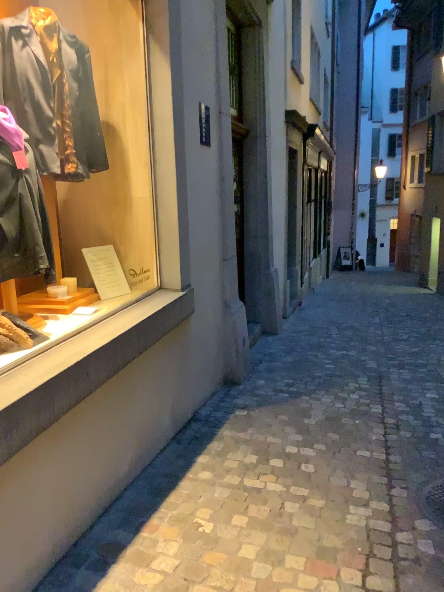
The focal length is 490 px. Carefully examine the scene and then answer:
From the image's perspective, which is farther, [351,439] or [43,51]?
[351,439]

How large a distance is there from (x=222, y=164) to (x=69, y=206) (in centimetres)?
134

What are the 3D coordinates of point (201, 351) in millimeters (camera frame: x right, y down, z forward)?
(-146, 457, 3613)

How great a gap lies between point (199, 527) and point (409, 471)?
1330 mm

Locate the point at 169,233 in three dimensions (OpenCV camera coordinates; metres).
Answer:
(-0.33, -0.35, 3.09)

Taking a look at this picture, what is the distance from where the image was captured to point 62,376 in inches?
72.6

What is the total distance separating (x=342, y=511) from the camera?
7.77ft

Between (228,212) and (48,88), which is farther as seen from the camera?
(228,212)

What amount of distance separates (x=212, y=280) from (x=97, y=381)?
6.14ft

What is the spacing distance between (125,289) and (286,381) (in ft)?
6.42

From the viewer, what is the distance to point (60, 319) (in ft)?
8.18

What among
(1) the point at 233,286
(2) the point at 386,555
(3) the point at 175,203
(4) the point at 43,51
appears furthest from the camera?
(1) the point at 233,286

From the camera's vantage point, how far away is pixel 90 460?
213cm

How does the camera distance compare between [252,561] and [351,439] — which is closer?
[252,561]

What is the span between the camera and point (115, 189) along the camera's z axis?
3162mm

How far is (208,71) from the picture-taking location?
343 cm

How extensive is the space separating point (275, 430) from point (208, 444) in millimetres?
519

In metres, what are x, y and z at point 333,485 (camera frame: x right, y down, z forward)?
(0.60, 1.04, 2.60)

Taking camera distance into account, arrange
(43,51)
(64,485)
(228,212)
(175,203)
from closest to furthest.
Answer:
(64,485), (43,51), (175,203), (228,212)

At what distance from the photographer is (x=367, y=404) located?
3.87 m

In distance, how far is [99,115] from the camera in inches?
118

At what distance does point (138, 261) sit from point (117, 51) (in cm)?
129

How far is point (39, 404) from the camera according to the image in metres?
1.73
